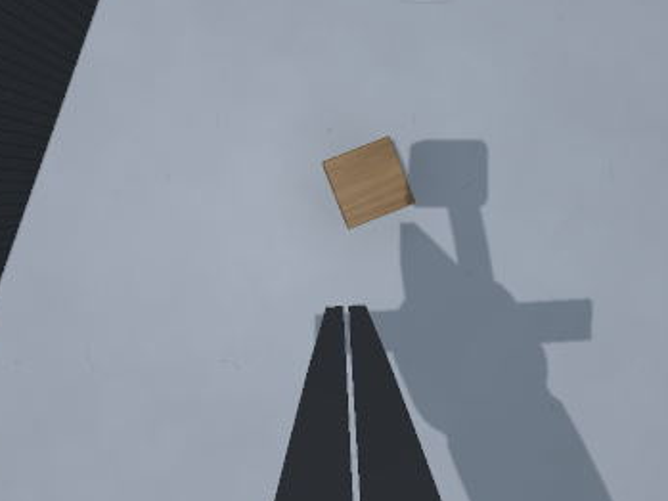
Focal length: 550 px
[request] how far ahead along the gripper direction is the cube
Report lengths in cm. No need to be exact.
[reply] 19
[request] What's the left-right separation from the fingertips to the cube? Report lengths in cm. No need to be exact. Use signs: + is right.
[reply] 2
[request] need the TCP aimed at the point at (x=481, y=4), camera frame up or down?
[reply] up
